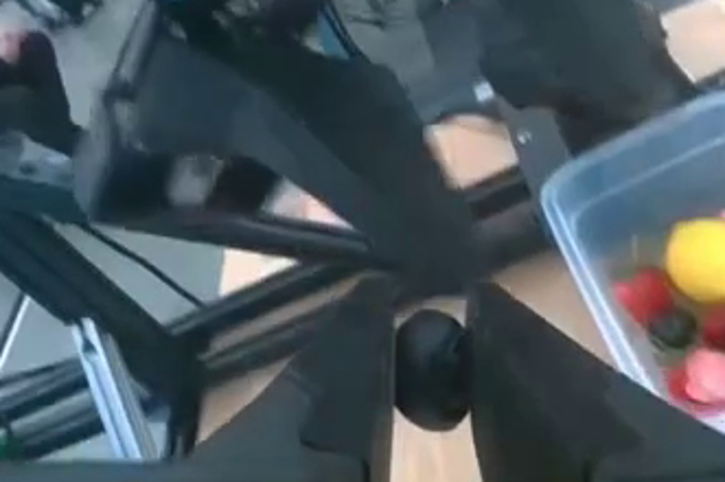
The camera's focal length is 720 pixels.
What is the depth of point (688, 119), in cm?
37.6
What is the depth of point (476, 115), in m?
0.61
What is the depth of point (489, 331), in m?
0.09
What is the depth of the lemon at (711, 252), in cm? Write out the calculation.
Physical span ~ 4.3 cm
Edge pixels: (711, 220), (711, 301)
Apparent span = 301 - 220 = 81 px
Distance from the camera = focal length * physical span / apparent span = 720 * 4.3 / 81 = 38.2 cm
